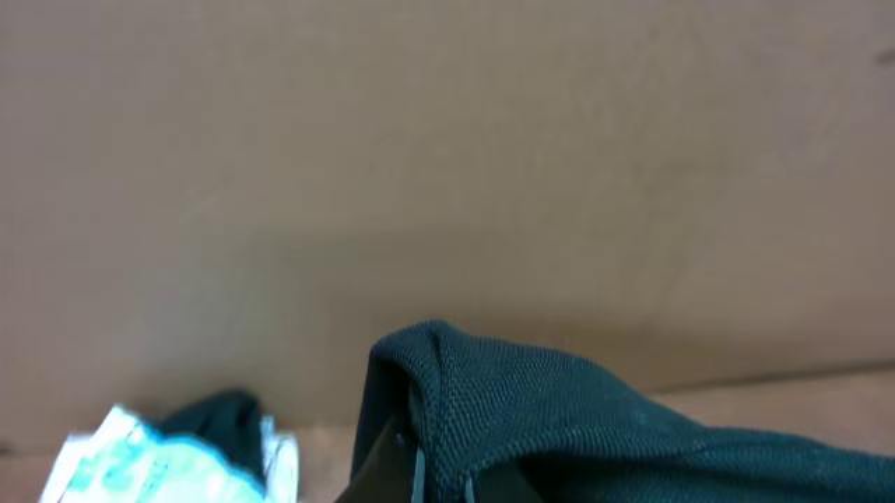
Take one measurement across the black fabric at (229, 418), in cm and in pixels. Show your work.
Real size ≈ 6.4 cm
Endpoints: (215, 446), (243, 392)
Size in the image = √((243 − 215)² + (446 − 392)²) = 61 px
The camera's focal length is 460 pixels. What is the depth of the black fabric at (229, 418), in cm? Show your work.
Depth = focal length × real size ÷ size in the image = 460 × 6.4 ÷ 61 = 48.3 cm
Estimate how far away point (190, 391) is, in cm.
52.5
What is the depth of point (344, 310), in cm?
45.7
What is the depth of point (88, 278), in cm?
38.9
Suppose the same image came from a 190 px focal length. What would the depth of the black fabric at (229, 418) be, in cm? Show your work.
Depth = focal length × real size ÷ size in the image = 190 × 6.4 ÷ 61 = 19.9 cm
